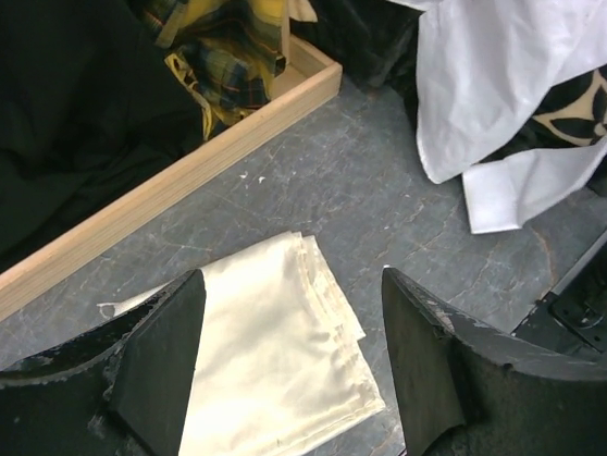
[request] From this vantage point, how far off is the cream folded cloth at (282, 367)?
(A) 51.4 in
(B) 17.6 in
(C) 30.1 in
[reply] B
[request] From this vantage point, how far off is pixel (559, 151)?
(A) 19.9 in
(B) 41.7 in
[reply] A
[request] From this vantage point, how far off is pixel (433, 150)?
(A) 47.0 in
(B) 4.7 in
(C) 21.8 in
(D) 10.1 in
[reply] C
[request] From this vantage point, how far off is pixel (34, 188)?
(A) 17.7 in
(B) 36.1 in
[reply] A
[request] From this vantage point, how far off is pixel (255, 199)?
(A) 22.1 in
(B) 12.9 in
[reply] A
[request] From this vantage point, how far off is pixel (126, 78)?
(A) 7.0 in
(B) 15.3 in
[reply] B
